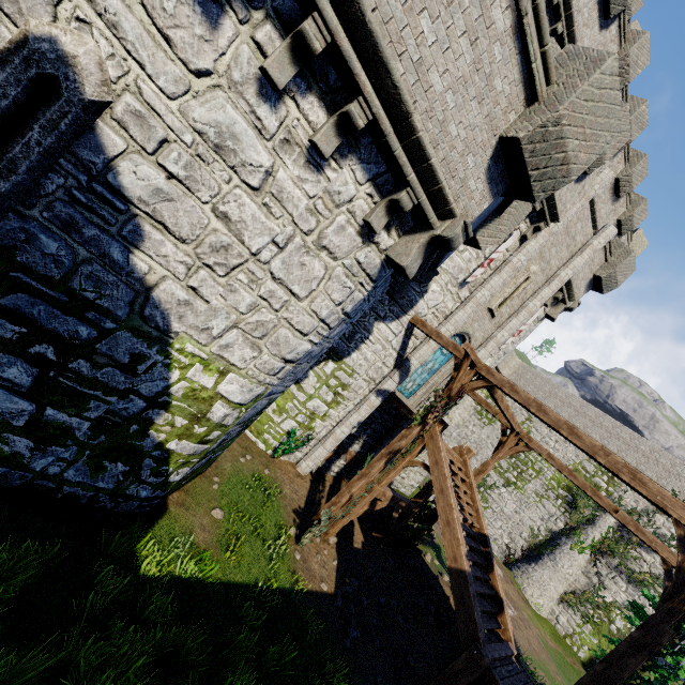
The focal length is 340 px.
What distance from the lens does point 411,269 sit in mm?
6375

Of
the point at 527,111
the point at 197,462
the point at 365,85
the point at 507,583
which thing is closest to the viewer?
the point at 365,85

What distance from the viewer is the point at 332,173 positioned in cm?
533

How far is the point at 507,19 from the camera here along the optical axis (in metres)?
4.86

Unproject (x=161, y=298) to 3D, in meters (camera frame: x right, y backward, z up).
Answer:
(-2.72, -5.13, 0.67)

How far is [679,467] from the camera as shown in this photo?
26828 millimetres

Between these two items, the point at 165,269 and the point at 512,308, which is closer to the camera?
the point at 165,269

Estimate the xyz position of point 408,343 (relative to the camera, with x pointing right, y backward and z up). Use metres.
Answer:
(2.65, -13.77, -0.02)

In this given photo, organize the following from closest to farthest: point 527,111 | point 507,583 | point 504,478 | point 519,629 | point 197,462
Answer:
point 527,111 < point 197,462 < point 519,629 < point 507,583 < point 504,478

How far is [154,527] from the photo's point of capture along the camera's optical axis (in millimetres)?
7012

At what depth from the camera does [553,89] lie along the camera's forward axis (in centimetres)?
557

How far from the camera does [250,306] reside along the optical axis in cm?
581

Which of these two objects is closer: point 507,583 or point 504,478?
point 507,583

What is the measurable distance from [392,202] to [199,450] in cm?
598

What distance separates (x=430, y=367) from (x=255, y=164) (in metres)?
12.3

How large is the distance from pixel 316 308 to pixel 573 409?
1410 inches

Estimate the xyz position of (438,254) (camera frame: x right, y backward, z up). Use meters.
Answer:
(2.15, -7.70, 1.99)

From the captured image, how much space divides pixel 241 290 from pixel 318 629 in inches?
322

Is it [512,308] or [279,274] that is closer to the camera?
[279,274]

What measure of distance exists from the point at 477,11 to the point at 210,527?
35.4ft

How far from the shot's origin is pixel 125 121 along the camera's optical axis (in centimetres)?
403

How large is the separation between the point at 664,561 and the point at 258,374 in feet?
42.9

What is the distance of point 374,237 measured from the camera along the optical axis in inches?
243
